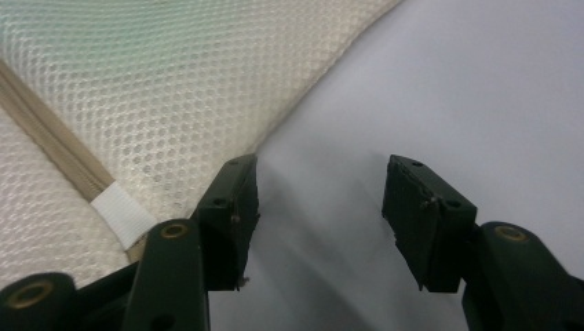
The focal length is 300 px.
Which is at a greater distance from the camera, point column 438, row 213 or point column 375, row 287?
point column 375, row 287
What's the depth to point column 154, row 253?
2.4 inches
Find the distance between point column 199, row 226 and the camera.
2.8 inches
